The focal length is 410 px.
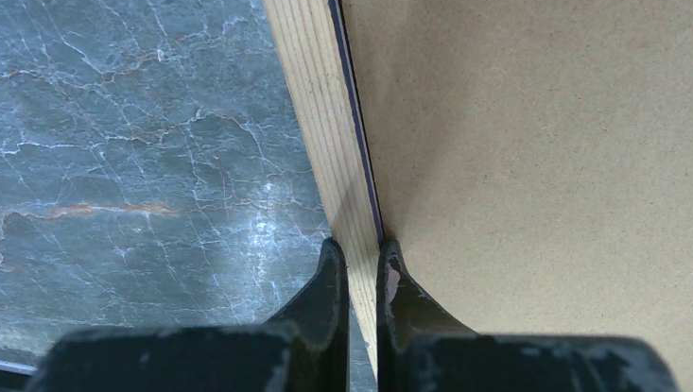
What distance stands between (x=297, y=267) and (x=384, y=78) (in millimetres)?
93

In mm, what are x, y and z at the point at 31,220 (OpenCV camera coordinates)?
(-131, 10, 177)

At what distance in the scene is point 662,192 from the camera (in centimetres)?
12.8

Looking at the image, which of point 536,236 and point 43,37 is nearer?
point 43,37

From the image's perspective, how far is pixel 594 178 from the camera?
0.13m

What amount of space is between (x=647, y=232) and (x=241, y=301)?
0.563 ft

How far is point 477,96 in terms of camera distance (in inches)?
4.61

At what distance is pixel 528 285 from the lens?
162 millimetres

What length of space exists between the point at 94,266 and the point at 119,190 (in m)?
0.06

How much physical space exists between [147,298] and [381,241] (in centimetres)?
12.9

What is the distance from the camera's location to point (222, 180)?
0.495ft

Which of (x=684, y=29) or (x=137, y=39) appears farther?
(x=137, y=39)

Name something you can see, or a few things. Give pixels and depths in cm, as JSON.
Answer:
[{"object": "board", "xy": [550, 160], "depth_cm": 12.6}]

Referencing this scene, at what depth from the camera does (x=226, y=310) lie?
20.3cm

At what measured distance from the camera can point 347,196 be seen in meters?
0.13

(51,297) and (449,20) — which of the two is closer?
(449,20)

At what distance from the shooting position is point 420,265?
16.2 cm

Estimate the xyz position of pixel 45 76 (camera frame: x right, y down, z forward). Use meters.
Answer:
(-0.094, -0.037, 0.133)
